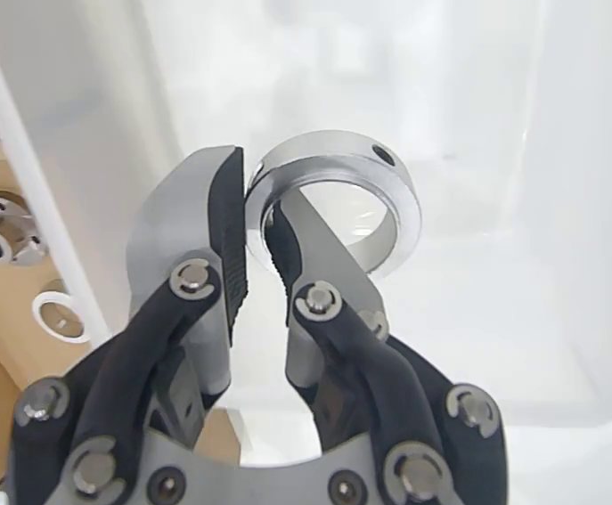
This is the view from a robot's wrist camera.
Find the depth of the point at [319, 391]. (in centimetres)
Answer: 9.3 cm
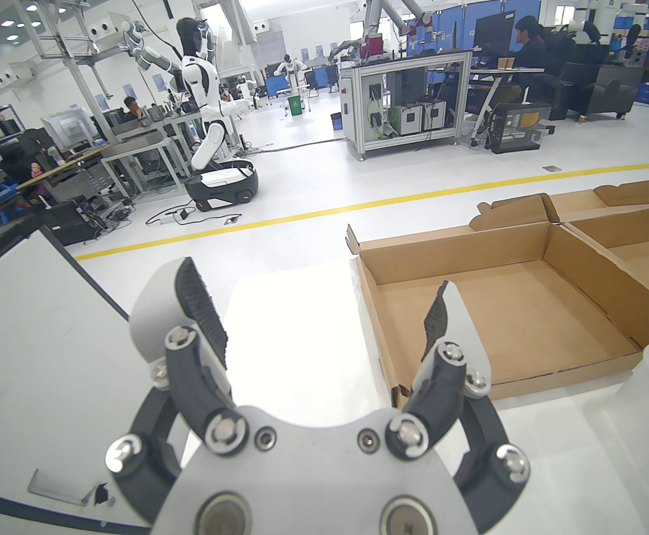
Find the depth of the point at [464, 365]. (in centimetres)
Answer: 7.5 cm
